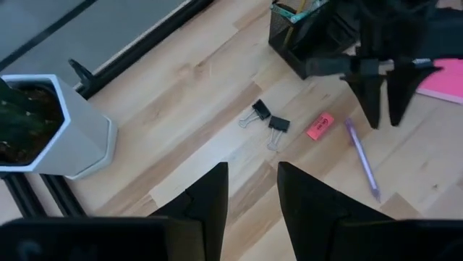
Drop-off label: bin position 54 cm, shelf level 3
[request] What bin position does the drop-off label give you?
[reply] 54 cm
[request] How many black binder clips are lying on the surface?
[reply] Two
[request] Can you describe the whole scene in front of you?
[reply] I'm looking down at a light wood-patterned surface with black binder clips, a small red-pink block like an eraser and a purple pen or pencil on it. A white angular pot or container is on the left, and a dark holder with some items in it is at the top. Dark gripper fingers show at the bottom, and another dark gripper or gloved hand reaches in from the upper right.
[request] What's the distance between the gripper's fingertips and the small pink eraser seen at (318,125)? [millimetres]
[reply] 324
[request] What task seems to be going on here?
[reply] Probably tidying up stationery
